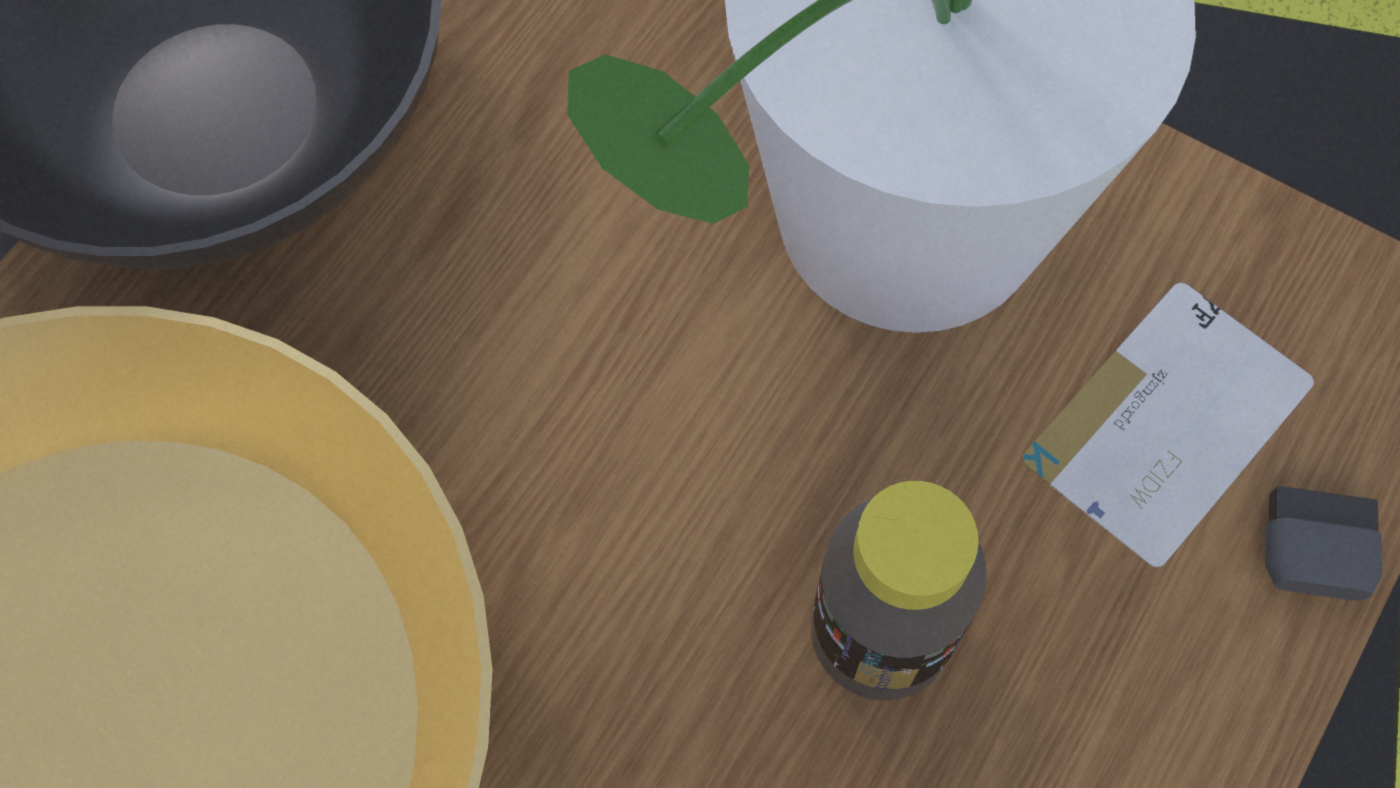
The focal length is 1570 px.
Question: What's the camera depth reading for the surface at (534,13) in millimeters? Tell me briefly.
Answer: Estimated at 563 mm.

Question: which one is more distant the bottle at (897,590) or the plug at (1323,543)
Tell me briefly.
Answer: The plug is the more distant one.

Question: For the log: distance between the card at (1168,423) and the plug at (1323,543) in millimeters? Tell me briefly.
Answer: It's about 59 mm.

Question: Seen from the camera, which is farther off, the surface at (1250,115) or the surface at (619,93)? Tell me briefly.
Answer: the surface at (1250,115)

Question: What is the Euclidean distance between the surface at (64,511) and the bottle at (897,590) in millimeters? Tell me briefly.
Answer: Roughly 265 mm.

